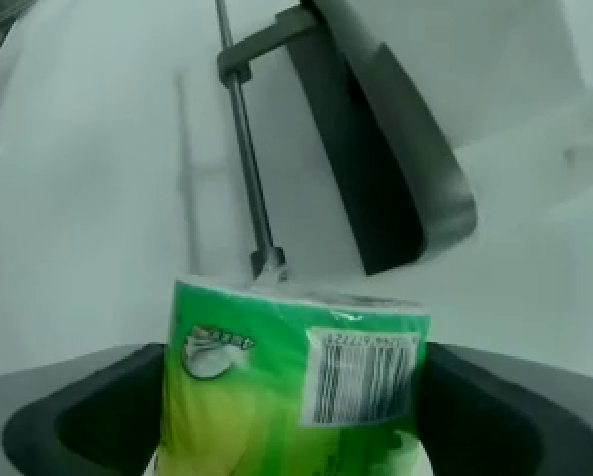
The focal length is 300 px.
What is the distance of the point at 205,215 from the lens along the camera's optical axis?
10.01 inches

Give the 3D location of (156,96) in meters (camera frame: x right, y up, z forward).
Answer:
(-0.167, 0.165, 0.318)

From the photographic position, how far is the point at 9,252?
0.365m

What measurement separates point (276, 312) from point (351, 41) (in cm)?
13.0

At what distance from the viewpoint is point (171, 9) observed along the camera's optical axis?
369 mm

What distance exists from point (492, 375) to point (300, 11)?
0.658 ft

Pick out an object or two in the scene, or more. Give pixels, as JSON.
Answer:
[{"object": "rod", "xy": [239, 120]}]

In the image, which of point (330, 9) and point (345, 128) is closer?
point (330, 9)

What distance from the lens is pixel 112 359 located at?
0.222 ft

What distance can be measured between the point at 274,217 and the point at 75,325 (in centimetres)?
24.5

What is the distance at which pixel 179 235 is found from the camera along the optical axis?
0.847 feet

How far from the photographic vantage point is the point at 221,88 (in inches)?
11.16

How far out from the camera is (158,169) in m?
0.286

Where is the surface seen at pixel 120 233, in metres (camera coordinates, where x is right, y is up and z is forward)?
(-0.178, 0.001, 0.285)

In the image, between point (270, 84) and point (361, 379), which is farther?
point (270, 84)

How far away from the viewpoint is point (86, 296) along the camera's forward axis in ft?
0.924

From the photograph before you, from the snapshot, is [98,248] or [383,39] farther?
[98,248]
